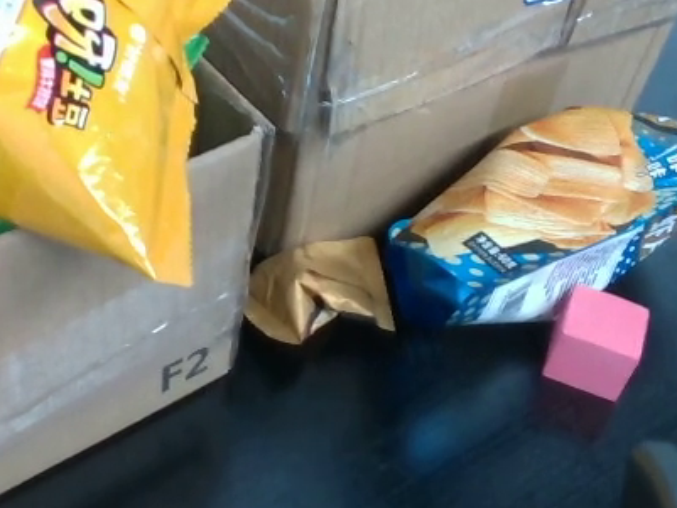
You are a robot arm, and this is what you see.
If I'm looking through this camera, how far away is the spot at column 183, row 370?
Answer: 0.470 m
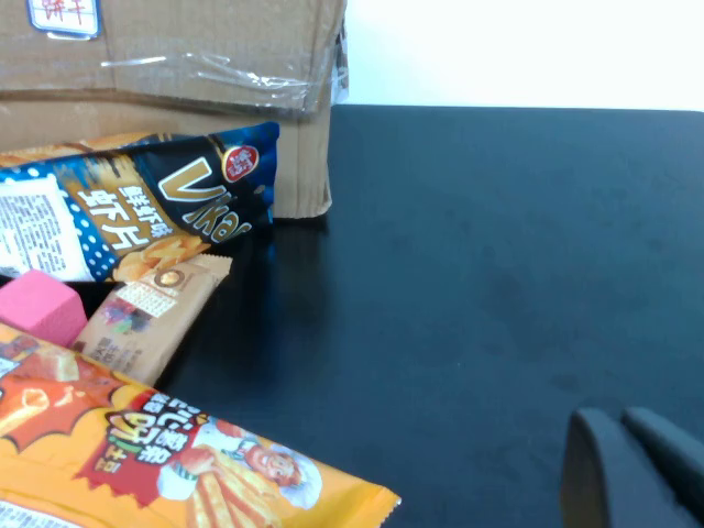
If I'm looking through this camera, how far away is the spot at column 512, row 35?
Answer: 0.644 m
